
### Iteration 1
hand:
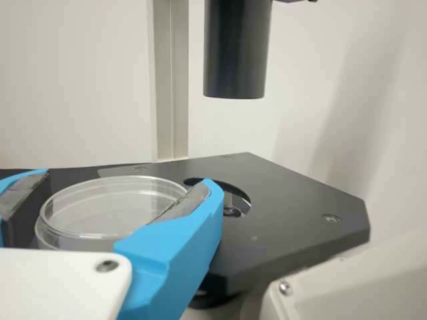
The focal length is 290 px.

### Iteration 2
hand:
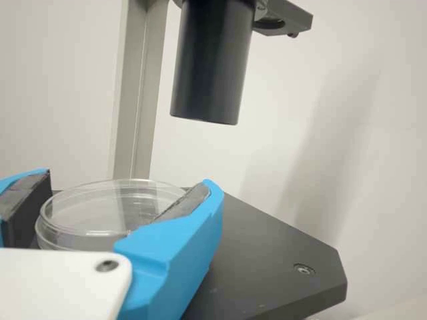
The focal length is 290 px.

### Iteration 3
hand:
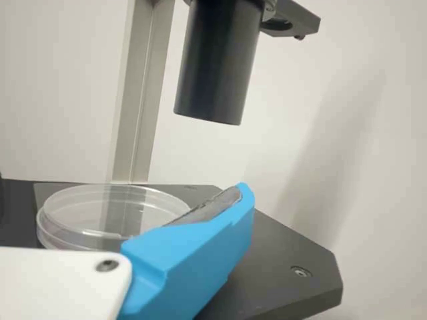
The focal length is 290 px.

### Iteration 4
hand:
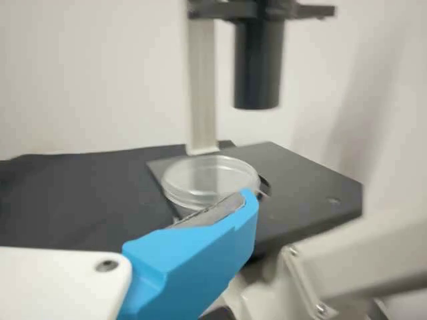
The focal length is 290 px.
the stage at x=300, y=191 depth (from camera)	0.286 meters
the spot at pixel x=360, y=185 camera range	0.292 meters
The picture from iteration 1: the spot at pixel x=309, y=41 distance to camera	0.362 meters
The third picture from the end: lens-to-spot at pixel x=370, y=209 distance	0.265 meters
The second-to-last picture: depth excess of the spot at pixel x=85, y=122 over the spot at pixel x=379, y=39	0.649 meters
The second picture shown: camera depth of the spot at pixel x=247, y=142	0.405 meters
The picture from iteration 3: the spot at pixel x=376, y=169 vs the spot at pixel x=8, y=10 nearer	the spot at pixel x=376, y=169
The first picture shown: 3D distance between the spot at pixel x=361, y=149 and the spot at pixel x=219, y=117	0.297 meters
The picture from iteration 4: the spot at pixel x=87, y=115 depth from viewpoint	1.013 meters
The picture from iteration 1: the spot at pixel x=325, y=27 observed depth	0.336 meters
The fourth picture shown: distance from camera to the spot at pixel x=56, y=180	0.822 meters
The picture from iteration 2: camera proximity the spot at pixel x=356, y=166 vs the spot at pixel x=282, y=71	the spot at pixel x=356, y=166
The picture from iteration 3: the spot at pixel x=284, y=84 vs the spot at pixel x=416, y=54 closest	the spot at pixel x=416, y=54
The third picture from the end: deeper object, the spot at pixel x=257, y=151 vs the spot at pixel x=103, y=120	the spot at pixel x=103, y=120
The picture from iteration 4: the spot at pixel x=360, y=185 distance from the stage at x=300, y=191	0.062 meters
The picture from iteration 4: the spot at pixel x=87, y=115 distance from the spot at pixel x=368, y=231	1.014 meters
